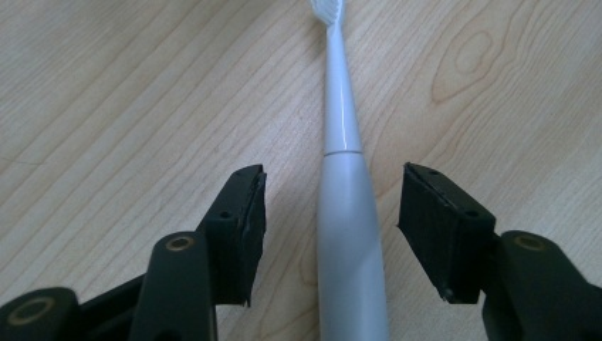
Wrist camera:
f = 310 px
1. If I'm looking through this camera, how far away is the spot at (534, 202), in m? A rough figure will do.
0.13
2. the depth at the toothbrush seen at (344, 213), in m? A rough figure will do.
0.11
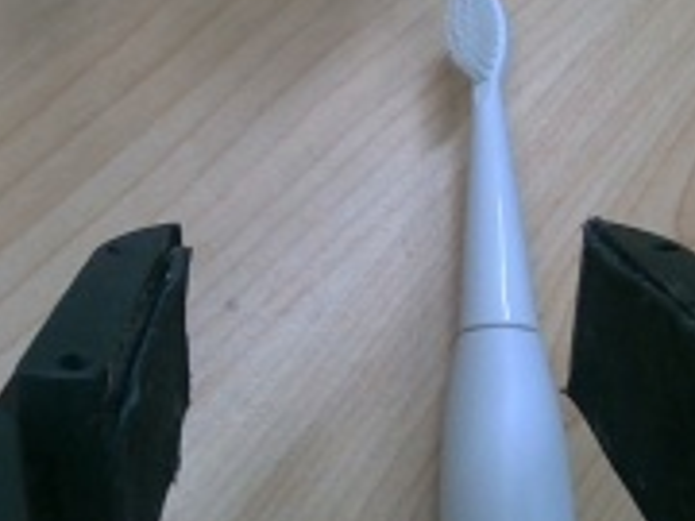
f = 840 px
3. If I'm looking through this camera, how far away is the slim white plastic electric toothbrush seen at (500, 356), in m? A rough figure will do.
0.16
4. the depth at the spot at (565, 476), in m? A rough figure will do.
0.15
